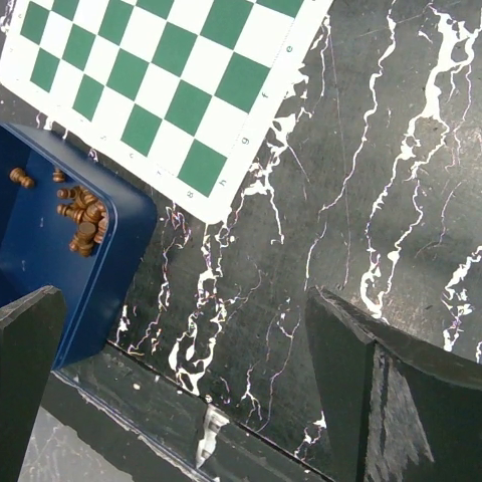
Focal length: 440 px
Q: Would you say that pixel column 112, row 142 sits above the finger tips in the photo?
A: Yes.
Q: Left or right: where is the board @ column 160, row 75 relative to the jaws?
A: Measured against the claw, the board @ column 160, row 75 lies left.
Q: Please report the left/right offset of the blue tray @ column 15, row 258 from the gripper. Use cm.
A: In the left-right direction, the blue tray @ column 15, row 258 is displaced from the claw by 20.6 cm left.
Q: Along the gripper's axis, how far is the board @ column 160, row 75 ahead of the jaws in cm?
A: Only counting the approach direction, the board @ column 160, row 75 is forward of the fingertip plane by 27.4 cm.
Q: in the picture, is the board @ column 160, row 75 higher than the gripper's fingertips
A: Yes.
